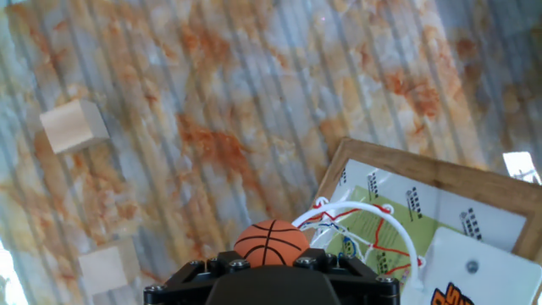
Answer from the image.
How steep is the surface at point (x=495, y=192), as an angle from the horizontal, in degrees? 72
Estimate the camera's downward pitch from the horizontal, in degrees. 89
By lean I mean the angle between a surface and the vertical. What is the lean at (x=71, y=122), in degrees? 89
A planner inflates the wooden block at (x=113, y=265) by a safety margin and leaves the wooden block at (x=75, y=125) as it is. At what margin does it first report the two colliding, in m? 0.14
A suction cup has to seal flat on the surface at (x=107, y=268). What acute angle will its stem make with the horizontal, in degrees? 89
